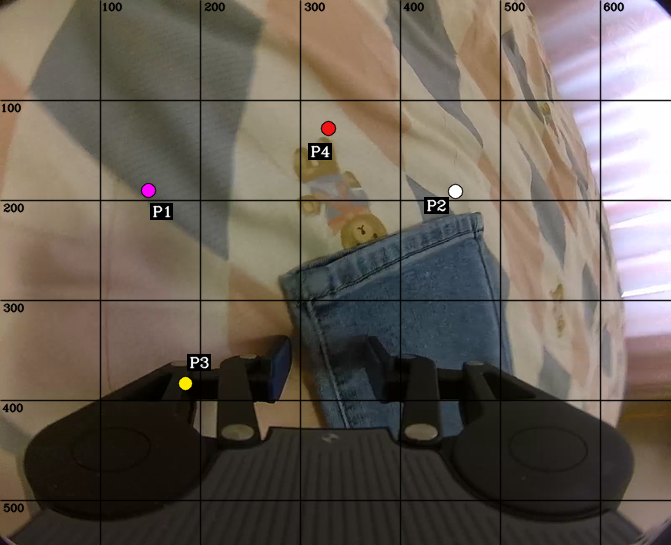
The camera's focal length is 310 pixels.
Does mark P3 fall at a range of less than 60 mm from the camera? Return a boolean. false
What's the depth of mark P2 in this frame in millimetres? approximately 221 mm
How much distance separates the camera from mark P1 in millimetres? approximately 118 mm
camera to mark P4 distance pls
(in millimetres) approximately 170 mm
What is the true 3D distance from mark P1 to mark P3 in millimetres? approximately 85 mm
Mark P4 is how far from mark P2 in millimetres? approximately 111 mm
